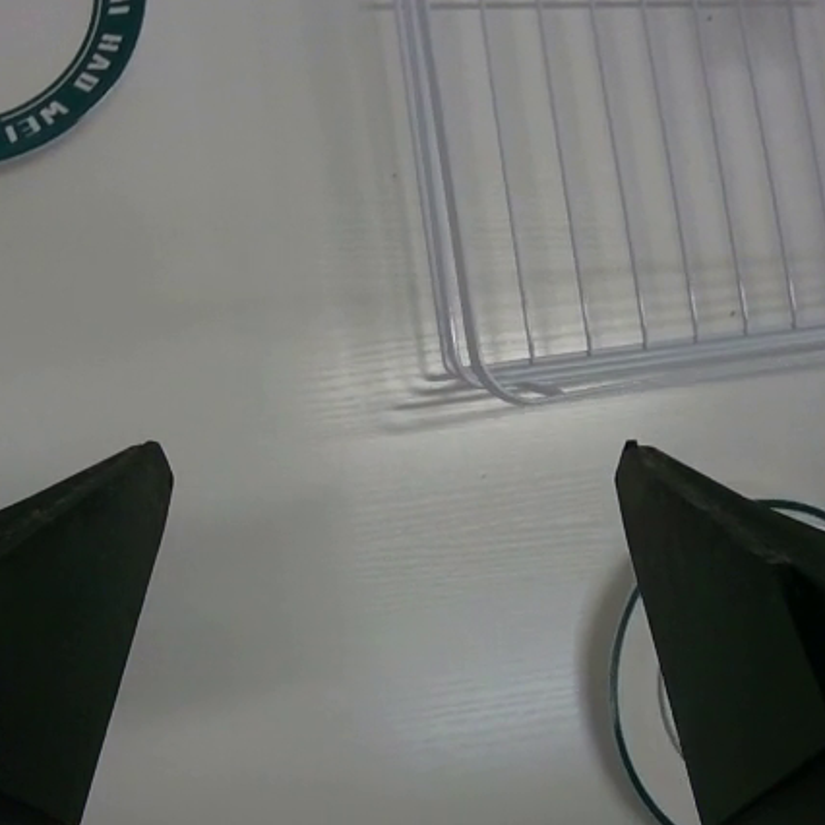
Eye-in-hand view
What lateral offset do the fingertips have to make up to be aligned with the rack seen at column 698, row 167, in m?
Right by 0.159m
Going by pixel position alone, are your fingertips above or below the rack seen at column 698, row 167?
Below
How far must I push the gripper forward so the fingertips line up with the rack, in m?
0.267m
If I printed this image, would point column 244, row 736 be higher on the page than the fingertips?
No
